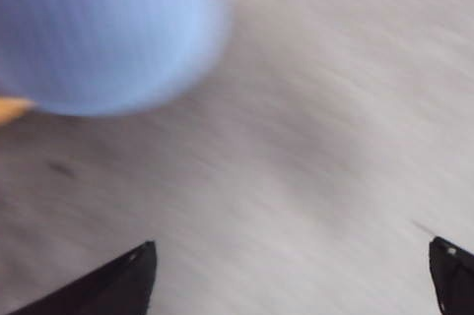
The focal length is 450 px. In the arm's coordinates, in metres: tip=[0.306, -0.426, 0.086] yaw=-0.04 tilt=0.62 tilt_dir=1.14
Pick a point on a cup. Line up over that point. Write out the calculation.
Cup: at (91, 15)
Spot straight below the gripper: (254, 256)
Gap right in the picture ≈ -0.054 m
Gap up in the picture ≈ 0.052 m
Picture right, in the arm's axes = (cos(yaw), sin(yaw)) = (cos(-0.04), sin(-0.04)) = (0.999, -0.040)
Picture up, in the arm's axes = (-sin(yaw), cos(yaw)) = (0.040, 0.999)
Move = gap right · picture right + gap up · picture up = -0.054 · (0.999, -0.040) + 0.052 · (0.040, 0.999) = (-0.052, 0.054) m
New position = tip + move = (0.306, -0.426) + (-0.052, 0.054) = (0.254, -0.372) m
Distance to move = √((-0.052)² + 0.054²) = 0.075 m
Lined up before moving (within 0.02 m)? 0.075 ≥ 0.02, so no
